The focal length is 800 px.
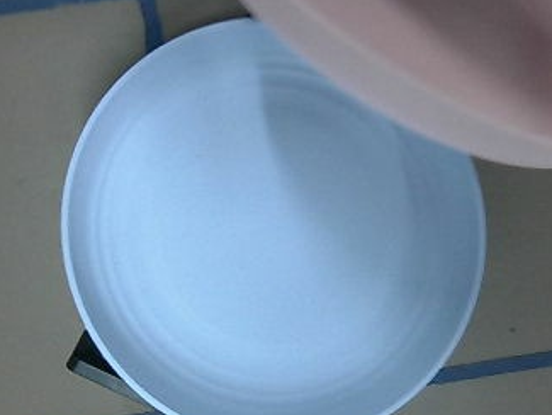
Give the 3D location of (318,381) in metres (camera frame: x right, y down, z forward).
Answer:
(0.023, 0.094, 0.424)

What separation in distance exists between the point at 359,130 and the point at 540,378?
7.72 inches

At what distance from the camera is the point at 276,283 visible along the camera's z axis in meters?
0.430

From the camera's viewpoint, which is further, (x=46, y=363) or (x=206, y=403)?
(x=46, y=363)

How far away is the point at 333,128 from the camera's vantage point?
416 millimetres

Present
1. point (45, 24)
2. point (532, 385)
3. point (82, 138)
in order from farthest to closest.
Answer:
point (532, 385)
point (45, 24)
point (82, 138)

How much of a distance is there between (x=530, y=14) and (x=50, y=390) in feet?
1.094

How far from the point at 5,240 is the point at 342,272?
0.612ft

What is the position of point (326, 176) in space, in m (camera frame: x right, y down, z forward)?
(0.027, -0.017, 0.421)

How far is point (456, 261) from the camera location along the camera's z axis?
404 mm

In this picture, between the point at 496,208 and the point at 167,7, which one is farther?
the point at 496,208

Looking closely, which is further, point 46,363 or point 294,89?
point 46,363

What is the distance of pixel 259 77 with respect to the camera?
40.9 cm

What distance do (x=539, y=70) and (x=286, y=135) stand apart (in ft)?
0.435

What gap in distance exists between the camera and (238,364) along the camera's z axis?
42.7cm

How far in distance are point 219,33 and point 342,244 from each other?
127 mm

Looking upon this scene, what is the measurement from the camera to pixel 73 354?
42.8 centimetres

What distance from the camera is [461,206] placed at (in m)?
0.400

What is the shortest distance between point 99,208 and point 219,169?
0.212 feet

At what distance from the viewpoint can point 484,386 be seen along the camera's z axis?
478 millimetres

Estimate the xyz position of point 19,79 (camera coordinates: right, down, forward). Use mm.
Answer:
(-134, -67, 423)

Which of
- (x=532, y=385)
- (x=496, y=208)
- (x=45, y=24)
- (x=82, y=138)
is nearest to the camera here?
(x=82, y=138)

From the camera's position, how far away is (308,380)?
425 mm
